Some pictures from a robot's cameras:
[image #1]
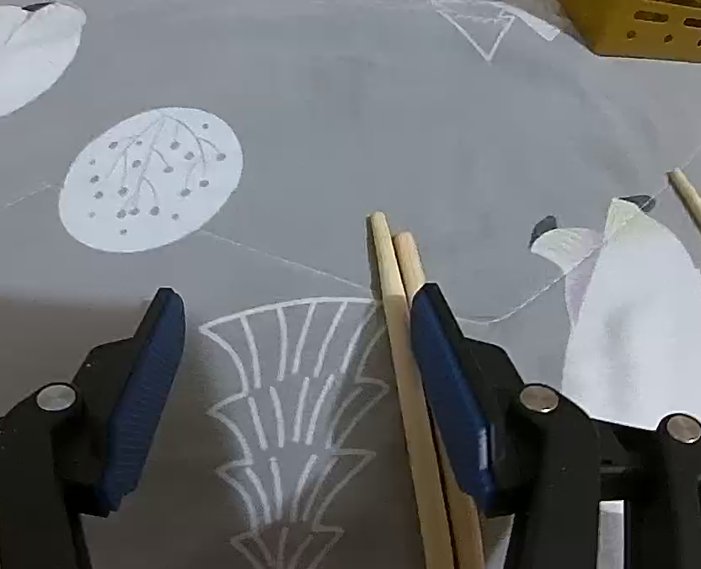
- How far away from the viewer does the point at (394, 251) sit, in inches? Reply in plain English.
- 5.7 inches from the camera.
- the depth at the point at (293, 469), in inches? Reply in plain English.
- Its depth is about 4.6 inches.
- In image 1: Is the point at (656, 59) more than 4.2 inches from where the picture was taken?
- Yes
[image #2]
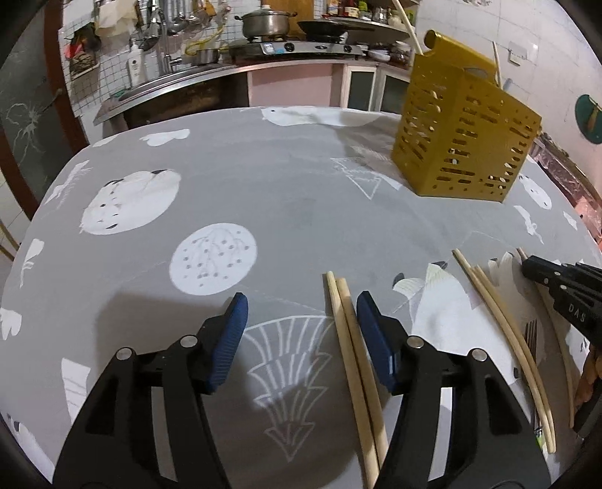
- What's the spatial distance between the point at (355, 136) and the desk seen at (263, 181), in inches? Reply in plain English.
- Around 5.6 inches.
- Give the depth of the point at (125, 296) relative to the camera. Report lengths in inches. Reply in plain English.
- The camera is 4.8 inches from the point at (125, 296).
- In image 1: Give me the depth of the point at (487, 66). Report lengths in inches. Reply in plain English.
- Somewhere near 7.2 inches.
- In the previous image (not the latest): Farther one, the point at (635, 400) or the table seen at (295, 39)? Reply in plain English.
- I think the table seen at (295, 39).
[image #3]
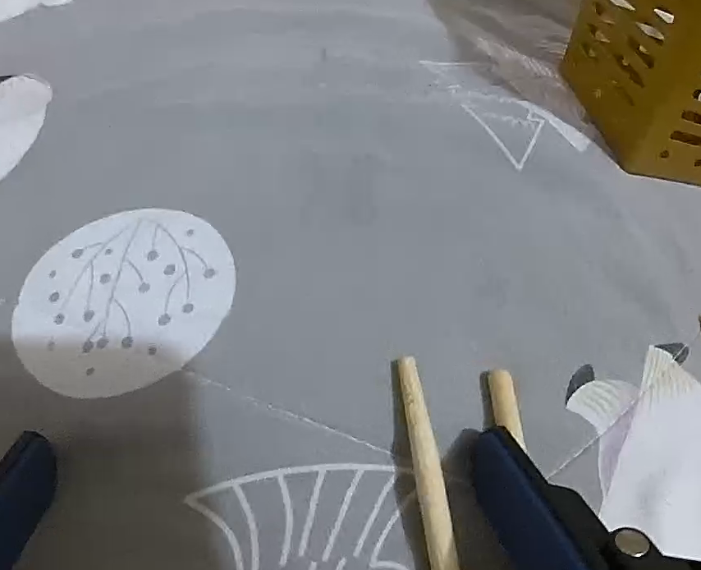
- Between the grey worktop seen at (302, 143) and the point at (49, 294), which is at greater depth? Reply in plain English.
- The grey worktop seen at (302, 143), it's more distant.
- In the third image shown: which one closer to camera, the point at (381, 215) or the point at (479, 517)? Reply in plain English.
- It's the point at (479, 517).
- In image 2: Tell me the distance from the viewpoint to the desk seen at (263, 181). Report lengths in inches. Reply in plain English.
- Around 7.9 inches.
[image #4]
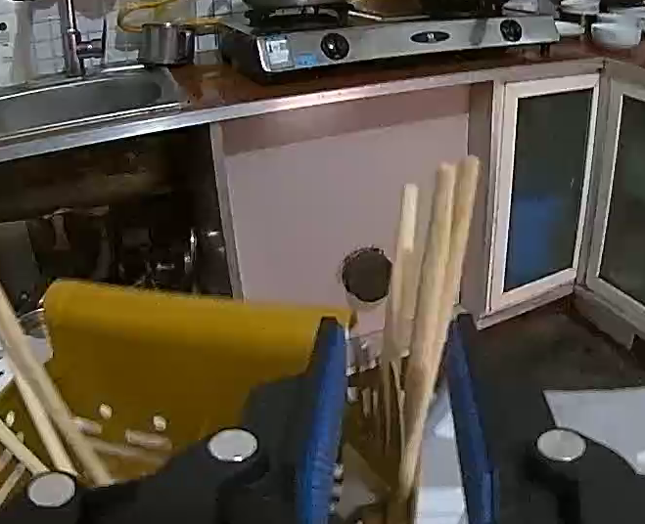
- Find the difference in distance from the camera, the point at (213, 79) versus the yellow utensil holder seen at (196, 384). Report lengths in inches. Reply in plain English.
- The point at (213, 79) is farther by 38.3 inches.
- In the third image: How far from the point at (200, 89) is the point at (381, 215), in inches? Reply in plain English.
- roughly 3.4 inches
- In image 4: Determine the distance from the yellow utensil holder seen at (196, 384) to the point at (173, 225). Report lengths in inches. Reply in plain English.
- About 51.1 inches.
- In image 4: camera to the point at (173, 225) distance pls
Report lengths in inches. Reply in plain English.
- I'd estimate 56.6 inches.
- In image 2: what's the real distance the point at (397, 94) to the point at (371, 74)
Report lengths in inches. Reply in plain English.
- About 8.2 inches apart.
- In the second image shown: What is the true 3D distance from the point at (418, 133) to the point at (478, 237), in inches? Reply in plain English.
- I get 4.5 inches.
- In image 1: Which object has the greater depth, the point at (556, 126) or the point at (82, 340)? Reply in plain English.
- Looks like the point at (556, 126).
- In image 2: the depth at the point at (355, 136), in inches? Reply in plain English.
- Estimated at 10.4 inches.
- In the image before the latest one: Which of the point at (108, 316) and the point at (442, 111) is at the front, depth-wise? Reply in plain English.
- The point at (108, 316), by the look of it.
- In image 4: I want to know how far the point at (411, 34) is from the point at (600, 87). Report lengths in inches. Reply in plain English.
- Looks like 20.1 inches.
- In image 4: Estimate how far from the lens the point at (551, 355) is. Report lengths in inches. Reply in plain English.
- Roughly 58.6 inches.
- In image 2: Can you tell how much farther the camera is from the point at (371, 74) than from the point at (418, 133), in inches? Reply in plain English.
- Just about 38.3 inches.
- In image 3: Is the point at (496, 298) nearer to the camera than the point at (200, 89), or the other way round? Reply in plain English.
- Closer: the point at (496, 298)
